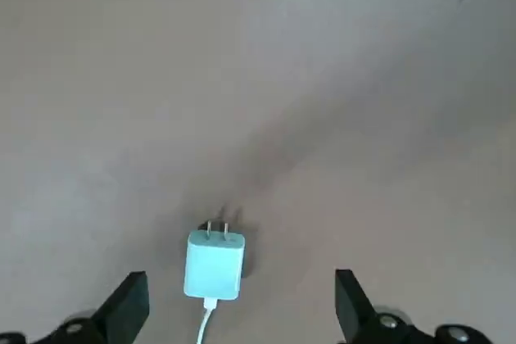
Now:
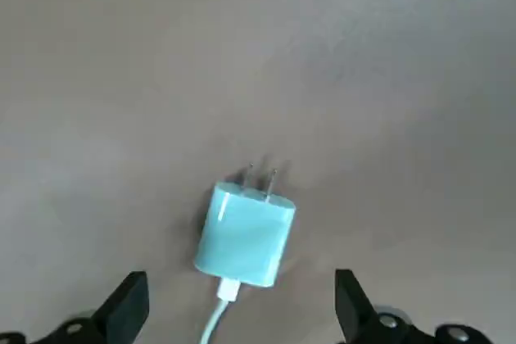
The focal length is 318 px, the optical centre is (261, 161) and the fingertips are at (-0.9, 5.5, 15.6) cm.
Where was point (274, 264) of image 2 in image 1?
[237, 283]
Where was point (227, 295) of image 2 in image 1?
[210, 306]
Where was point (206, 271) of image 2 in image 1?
[192, 295]
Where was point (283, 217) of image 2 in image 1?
[237, 254]
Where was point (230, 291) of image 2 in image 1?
[211, 304]
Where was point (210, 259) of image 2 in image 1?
[193, 287]
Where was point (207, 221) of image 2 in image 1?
[187, 260]
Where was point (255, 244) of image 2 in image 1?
[221, 273]
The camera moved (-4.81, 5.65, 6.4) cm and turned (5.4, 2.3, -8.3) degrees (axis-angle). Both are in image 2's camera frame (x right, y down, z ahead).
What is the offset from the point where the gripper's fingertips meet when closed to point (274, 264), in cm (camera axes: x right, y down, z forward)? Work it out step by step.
Match in image 1: (237, 283)
Lens distortion: small
Corrected for the turn = (237, 283) rotated by (-5.4, -2.3, 8.3) degrees = (202, 313)
Parallax in x = 202 - 274 = -72 px
Pixels from centre = 202 - 261 = -59 px
Depth = (focal length * move right - pixels from centre * move ahead) / parallax = (318 * (-4.81) - (-59) * 6.4) / (-72) = (-1529.58 - (-377.6)) / (-72) = -1151.98 / (-72) = 16.0 cm
Right of the camera = (x - centre x) * depth / focal length = (274 - 261) * 16.0 / 318 = 0.7 cm
Down from the camera = (y - centre y) * depth / focal length = (264 - 161) * 16.0 / 318 = 5.2 cm
From the fingertips = (right, down, depth) - fingertips = (0.7, 5.2, 16.0) - (-0.9, 5.5, 15.6) = (1.6, -0.3, 0.4) cm
Between the fingers? yes
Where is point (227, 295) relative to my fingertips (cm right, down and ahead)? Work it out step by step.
Match in image 1: (210, 306)
Lens distortion: small
Corrected for the turn = (210, 306) rotated by (-5.4, -2.3, 8.3) degrees = (170, 335)
Parallax in x = 170 - 227 = -57 px
Pixels from centre = 170 - 261 = -91 px
Depth = (focal length * move right - pixels from centre * move ahead) / parallax = (318 * (-4.81) - (-91) * 6.4) / (-57) = (-1529.58 - (-582.4)) / (-57) = -947.18 / (-57) = 16.6 cm
Right of the camera = (x - centre x) * depth / focal length = (227 - 261) * 16.6 / 318 = -1.8 cm
Down from the camera = (y - centre y) * depth / focal length = (295 - 161) * 16.6 / 318 = 7.0 cm
From the fingertips = (right, down, depth) - fingertips = (-1.8, 7.0, 16.6) - (-0.9, 5.5, 15.6) = (-0.9, 1.5, 1.0) cm
Between the fingers? maybe
